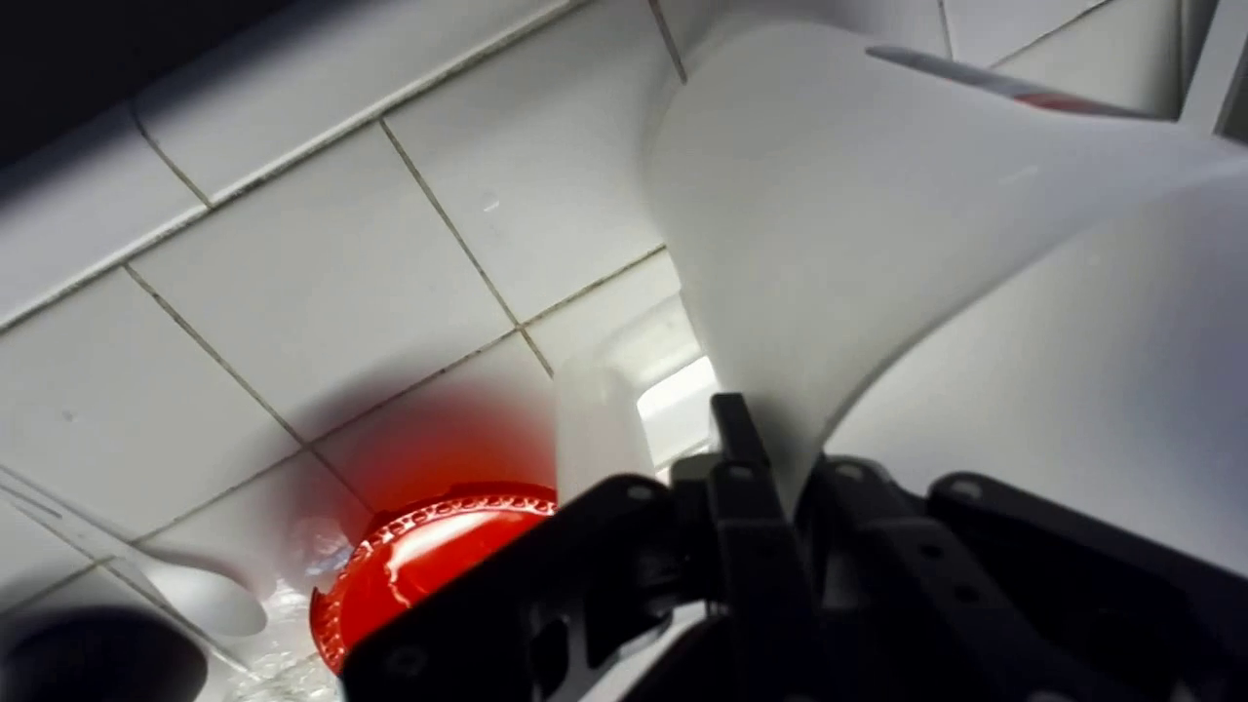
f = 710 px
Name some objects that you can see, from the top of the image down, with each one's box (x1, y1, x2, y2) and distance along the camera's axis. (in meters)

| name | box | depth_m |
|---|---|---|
| white plastic spoon | [0, 465, 267, 637] | 0.346 |
| red plastic lid | [310, 484, 556, 673] | 0.348 |
| black round object | [0, 606, 207, 702] | 0.329 |

